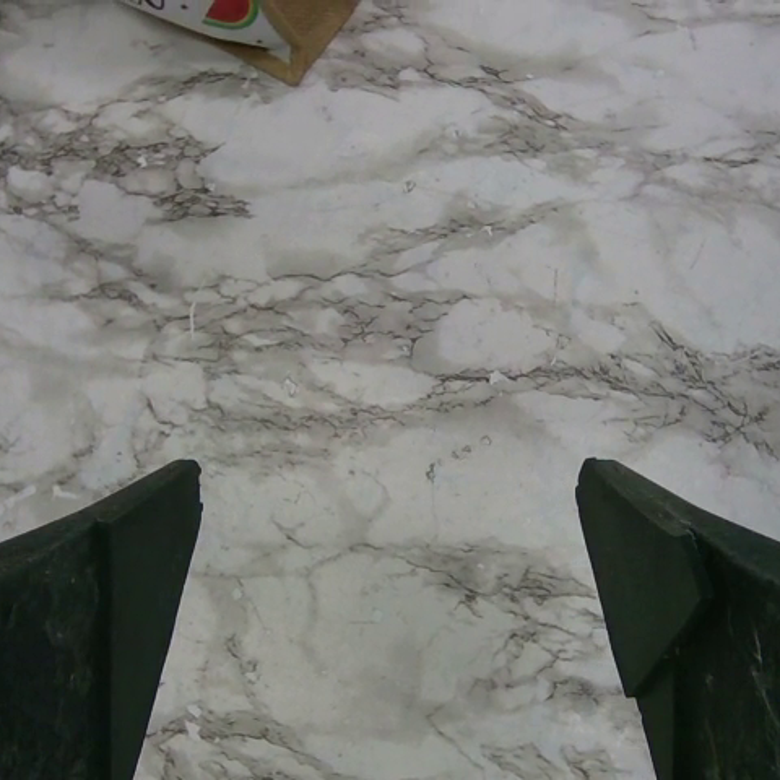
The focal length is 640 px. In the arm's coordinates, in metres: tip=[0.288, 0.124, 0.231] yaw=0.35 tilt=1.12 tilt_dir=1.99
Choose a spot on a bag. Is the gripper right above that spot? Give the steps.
Bag: pixel (280, 36)
Spot straight below the gripper: (456, 513)
Offset right in the image ≈ -0.104 m
Offset up in the image ≈ 0.297 m
Image right, in the arm's axes = (cos(yaw), sin(yaw)) = (cos(0.35), sin(0.35)) = (0.939, 0.343)
Image up, in the arm's axes = (-sin(yaw), cos(yaw)) = (-0.343, 0.939)
Move = offset right × image right + offset up × image up = -0.104 × (0.939, 0.343) + 0.297 × (-0.343, 0.939) = (-0.200, 0.243) m
Target = tip + move = (0.288, 0.124) + (-0.200, 0.243) = (0.088, 0.367) m
Length of the move = √((-0.200)² + 0.243²) = 0.315 m
Lined up (within 0.02 m)? 0.315 ≥ 0.02, so no
